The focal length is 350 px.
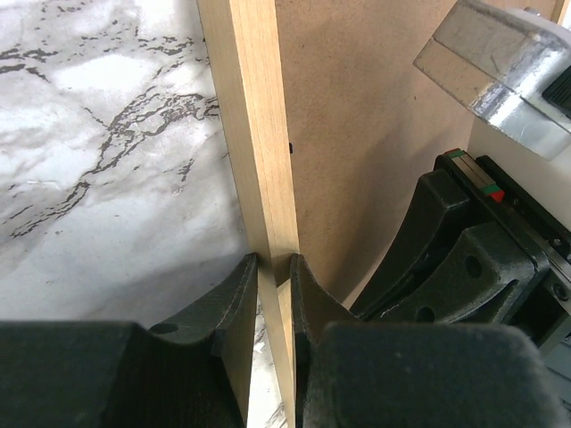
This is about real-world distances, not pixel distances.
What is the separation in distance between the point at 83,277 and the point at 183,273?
34 millimetres

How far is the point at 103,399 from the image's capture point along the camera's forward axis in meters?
0.031

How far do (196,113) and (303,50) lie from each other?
0.046 meters

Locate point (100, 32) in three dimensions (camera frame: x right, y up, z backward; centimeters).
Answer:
(-4.5, 4.4, -8.2)

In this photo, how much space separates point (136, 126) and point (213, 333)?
0.062m

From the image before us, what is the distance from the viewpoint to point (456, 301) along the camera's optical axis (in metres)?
0.129

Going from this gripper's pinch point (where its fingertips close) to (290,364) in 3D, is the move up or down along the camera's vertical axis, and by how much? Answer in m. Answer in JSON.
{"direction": "down", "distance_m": 0.058}

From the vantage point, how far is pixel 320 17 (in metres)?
0.122

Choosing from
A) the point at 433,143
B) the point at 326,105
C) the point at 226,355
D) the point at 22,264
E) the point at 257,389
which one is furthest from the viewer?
the point at 433,143

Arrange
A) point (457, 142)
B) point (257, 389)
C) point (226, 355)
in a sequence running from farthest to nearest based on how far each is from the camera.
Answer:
point (457, 142) → point (257, 389) → point (226, 355)

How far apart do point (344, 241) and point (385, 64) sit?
0.298ft

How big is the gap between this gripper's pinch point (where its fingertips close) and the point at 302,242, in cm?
2.1

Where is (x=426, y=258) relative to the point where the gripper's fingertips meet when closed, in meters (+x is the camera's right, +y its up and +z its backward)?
(0.067, 0.001, -0.004)

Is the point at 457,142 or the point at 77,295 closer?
the point at 77,295

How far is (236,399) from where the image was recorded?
0.262 ft

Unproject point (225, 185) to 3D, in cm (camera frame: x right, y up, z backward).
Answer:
(-2.3, 1.2, -12.6)

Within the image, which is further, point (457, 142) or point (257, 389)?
point (457, 142)

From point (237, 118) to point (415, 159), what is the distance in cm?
14.5

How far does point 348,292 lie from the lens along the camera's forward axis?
22.2cm

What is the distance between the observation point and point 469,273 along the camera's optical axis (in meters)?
0.122

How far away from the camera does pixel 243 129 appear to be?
0.109 meters

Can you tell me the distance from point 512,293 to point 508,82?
0.069 m

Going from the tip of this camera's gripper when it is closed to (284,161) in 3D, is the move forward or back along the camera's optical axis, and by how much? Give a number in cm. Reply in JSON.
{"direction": "back", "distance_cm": 2.8}

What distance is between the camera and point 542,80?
0.275ft

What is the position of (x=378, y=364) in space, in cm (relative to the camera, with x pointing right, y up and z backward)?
(0.8, -1.3, -3.2)

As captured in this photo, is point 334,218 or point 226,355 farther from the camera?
point 334,218

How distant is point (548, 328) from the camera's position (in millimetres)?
124
